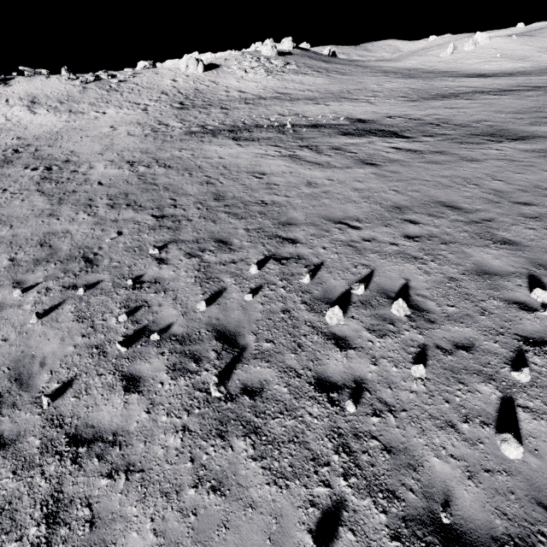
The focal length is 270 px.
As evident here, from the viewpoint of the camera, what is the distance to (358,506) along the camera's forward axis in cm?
352

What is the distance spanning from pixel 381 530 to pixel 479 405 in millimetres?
2464

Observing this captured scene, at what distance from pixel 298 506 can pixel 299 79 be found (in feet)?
177

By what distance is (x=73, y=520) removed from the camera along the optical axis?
3.62m

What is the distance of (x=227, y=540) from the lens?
3357 mm

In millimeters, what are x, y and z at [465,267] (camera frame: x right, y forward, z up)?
(4990, 7113, 167)

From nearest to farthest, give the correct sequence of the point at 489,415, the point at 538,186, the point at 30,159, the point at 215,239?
the point at 489,415, the point at 215,239, the point at 538,186, the point at 30,159

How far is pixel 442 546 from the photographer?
318 cm

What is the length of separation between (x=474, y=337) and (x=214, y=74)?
54.1 metres

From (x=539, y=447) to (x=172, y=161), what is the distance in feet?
62.8

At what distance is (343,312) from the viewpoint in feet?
20.3

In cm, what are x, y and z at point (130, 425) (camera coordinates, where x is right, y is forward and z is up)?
(-238, 455, -252)

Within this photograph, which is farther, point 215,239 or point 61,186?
point 61,186

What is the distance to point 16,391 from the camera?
5.21 m

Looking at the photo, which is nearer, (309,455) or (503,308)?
(309,455)

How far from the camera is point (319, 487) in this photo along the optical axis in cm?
370

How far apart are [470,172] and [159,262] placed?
44.6 feet

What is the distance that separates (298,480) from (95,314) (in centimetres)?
591

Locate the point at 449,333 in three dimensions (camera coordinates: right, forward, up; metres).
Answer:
(3.54, 5.51, -1.21)

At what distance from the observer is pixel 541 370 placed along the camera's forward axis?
4754mm

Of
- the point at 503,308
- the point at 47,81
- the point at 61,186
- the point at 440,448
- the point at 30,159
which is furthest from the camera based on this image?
the point at 47,81

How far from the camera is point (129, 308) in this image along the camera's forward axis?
684 centimetres

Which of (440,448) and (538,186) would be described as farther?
(538,186)
